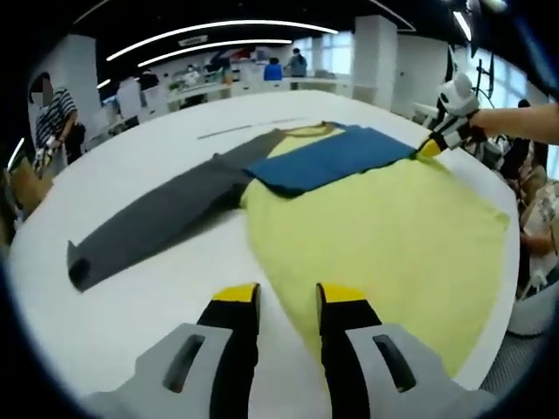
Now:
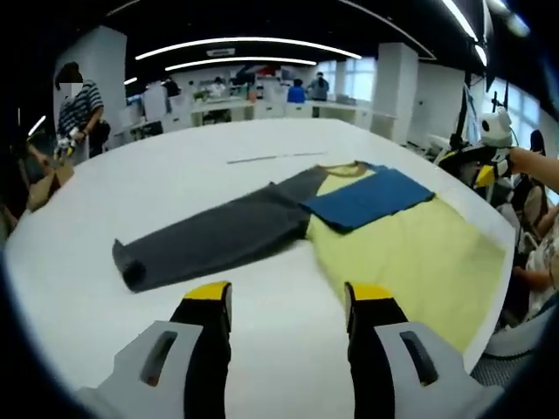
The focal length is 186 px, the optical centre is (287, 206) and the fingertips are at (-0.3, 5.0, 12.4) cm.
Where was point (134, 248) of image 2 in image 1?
[83, 247]
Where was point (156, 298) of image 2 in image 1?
[101, 298]
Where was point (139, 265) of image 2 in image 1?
[85, 263]
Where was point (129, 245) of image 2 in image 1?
[80, 245]
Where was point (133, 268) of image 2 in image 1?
[77, 267]
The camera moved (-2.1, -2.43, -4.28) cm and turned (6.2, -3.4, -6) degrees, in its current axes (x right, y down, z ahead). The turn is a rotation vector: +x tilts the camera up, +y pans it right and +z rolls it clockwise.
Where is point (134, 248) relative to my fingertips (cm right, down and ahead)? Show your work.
Same point in image 1: (83, 247)
Lens distortion: too large to triangulate
Estimated depth ≈ 19.8 cm
Right of the camera ≈ -22.5 cm
Down from the camera ≈ 6.1 cm
Offset = (right, down, depth) - fingertips = (-22.5, 6.1, 19.8) - (-0.3, 5.0, 12.4) = (-22.2, 1.1, 7.4) cm
Between the fingers? no
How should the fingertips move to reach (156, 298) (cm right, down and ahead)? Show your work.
Same point in image 1: (101, 298)
Lens distortion: too large to triangulate
Estimated depth ≈ 14.6 cm
Right of the camera ≈ -14.2 cm
Down from the camera ≈ 10.1 cm
Offset = (right, down, depth) - fingertips = (-14.2, 10.1, 14.6) - (-0.3, 5.0, 12.4) = (-13.9, 5.1, 2.2) cm
Between the fingers? no
